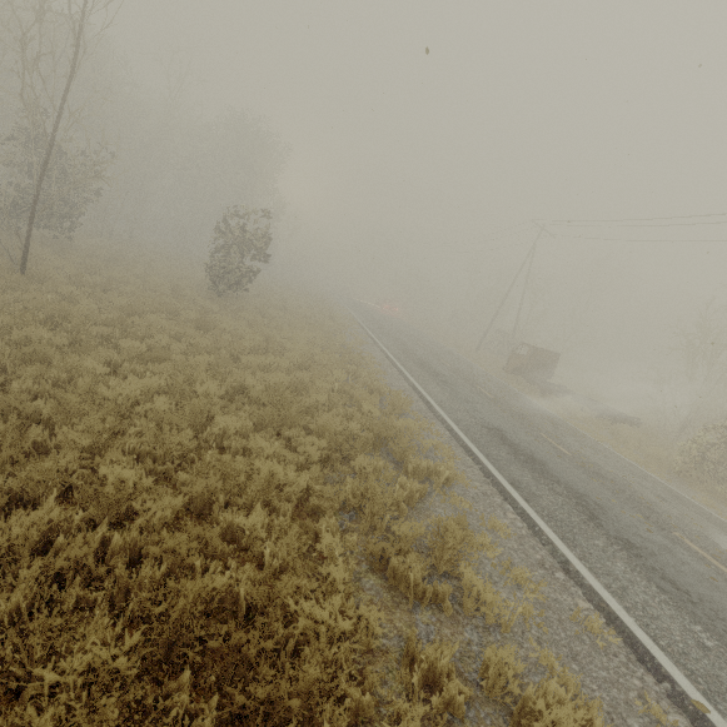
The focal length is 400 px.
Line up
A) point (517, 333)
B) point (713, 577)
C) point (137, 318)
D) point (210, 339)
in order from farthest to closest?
point (517, 333), point (210, 339), point (137, 318), point (713, 577)

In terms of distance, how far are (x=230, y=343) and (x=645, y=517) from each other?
11664 millimetres

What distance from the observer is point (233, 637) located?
10.9 feet

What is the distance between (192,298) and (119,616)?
51.9ft

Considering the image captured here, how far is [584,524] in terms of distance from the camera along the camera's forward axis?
7705mm

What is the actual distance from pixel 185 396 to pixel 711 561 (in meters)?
10.8

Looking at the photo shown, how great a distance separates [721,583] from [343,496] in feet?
22.5

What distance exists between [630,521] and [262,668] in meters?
8.28

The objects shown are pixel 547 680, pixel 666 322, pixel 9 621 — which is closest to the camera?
pixel 9 621

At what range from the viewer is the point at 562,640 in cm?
491

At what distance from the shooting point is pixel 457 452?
32.7 ft

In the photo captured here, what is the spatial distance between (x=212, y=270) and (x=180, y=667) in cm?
1850

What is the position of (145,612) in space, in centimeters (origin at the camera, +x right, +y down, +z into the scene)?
(-188, 215, 351)

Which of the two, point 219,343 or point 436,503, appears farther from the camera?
point 219,343

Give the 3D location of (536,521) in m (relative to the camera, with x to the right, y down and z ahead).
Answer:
(3.19, 2.91, 7.40)

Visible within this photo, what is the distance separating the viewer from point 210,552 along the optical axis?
4.58m

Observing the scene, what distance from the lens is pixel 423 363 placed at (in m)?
19.8

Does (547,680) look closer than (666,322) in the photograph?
Yes

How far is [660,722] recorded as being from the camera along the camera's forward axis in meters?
4.20

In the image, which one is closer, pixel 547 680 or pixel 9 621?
pixel 9 621

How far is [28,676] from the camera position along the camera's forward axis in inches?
120

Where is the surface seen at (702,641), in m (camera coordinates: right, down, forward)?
(4.53, 3.71, 5.36)
